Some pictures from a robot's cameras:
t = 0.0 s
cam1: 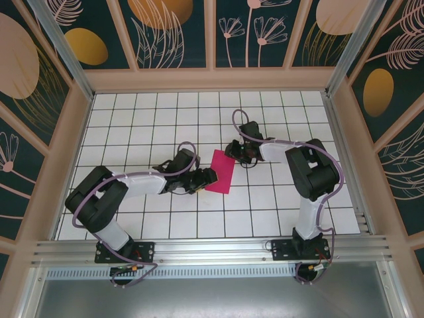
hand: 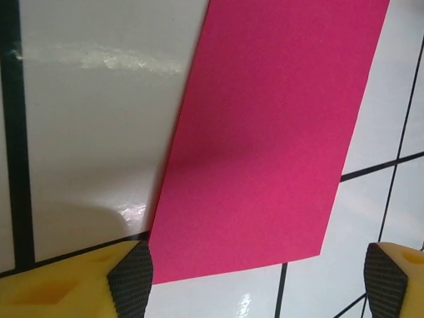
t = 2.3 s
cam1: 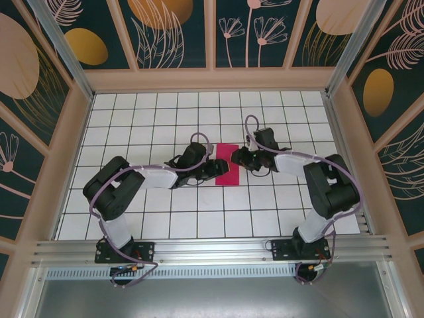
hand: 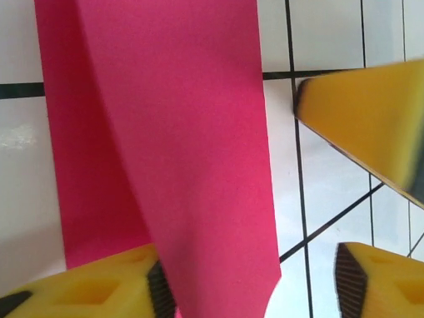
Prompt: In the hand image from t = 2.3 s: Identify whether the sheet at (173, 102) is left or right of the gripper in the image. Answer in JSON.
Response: {"answer": "left"}

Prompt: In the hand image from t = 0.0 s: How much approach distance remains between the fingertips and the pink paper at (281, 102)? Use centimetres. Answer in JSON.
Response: {"answer_cm": 4.9}

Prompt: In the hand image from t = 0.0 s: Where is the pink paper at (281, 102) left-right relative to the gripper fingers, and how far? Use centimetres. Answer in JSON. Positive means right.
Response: {"right_cm": 0.9}

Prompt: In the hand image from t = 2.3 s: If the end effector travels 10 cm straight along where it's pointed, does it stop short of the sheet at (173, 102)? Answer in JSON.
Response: {"answer": false}

